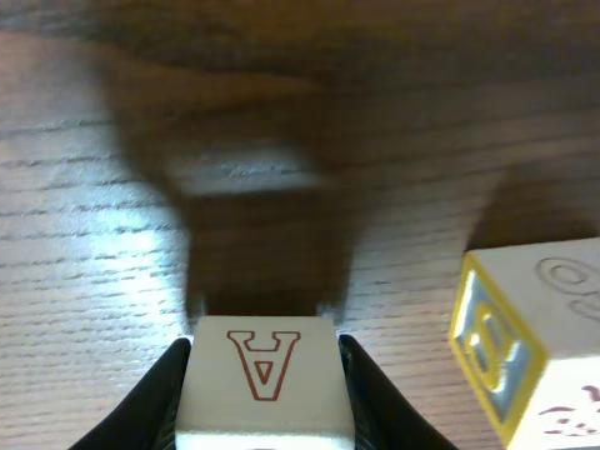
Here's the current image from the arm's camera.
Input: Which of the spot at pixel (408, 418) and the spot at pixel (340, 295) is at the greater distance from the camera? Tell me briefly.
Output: Probably the spot at pixel (340, 295).
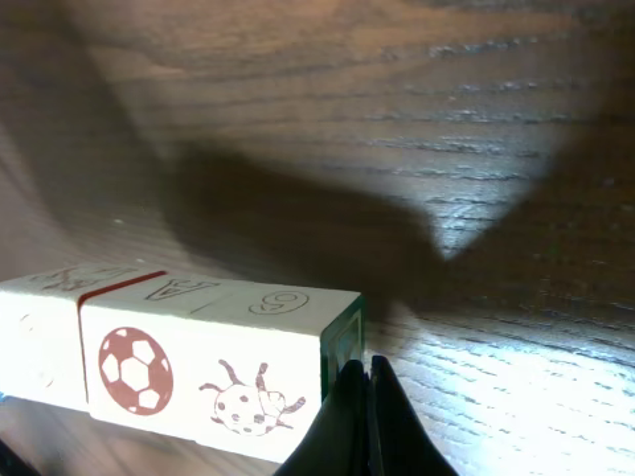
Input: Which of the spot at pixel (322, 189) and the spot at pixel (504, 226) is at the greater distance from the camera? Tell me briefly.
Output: Probably the spot at pixel (322, 189).
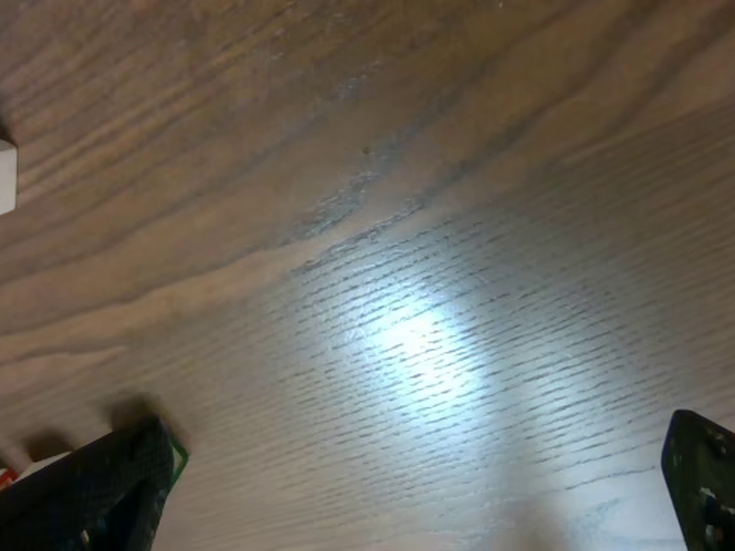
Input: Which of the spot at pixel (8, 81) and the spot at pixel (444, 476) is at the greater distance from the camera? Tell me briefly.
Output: Probably the spot at pixel (444, 476).
